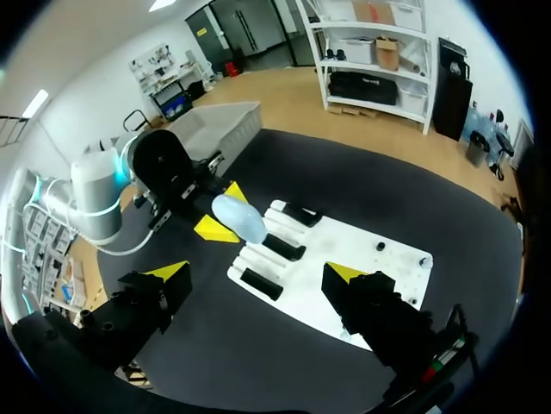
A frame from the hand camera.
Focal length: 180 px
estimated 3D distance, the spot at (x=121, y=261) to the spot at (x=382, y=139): 186.0 cm
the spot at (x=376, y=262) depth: 21.4 cm
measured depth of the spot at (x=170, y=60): 278.2 cm
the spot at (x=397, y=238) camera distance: 22.3 cm
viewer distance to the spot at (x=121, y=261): 37.5 cm
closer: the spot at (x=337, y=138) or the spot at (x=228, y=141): the spot at (x=228, y=141)
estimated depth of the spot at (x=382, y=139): 129.8 cm
